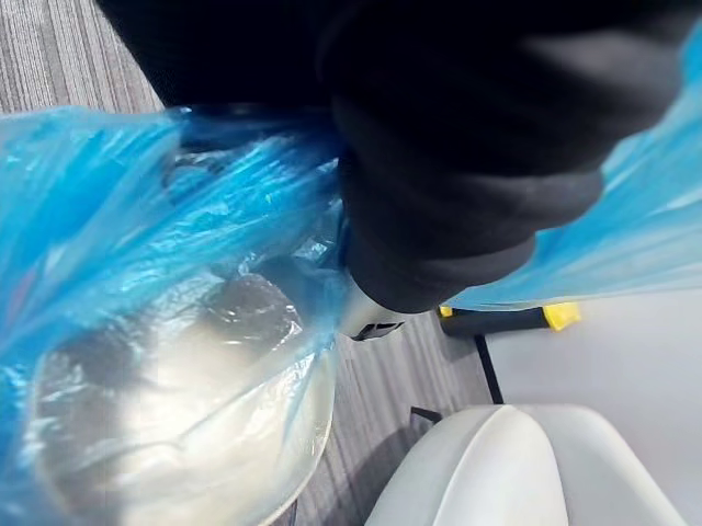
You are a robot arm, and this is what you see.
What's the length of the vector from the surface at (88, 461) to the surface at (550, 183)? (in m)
0.132 m

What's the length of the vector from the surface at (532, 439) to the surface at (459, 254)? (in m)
0.951 m

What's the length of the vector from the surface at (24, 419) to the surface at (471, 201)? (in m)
0.129 m

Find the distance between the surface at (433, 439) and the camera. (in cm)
81.2 cm

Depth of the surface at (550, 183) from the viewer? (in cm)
5.5 cm

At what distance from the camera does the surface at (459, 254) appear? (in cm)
6.8 cm

